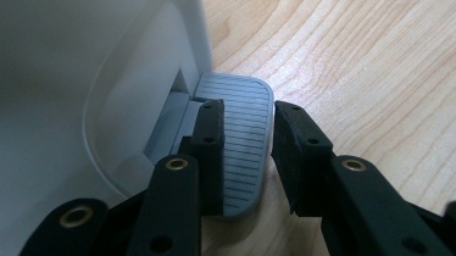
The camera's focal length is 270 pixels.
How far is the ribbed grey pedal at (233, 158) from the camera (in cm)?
12.1
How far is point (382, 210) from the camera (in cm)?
5.2
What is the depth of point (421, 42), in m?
0.143
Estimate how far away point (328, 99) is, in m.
0.132
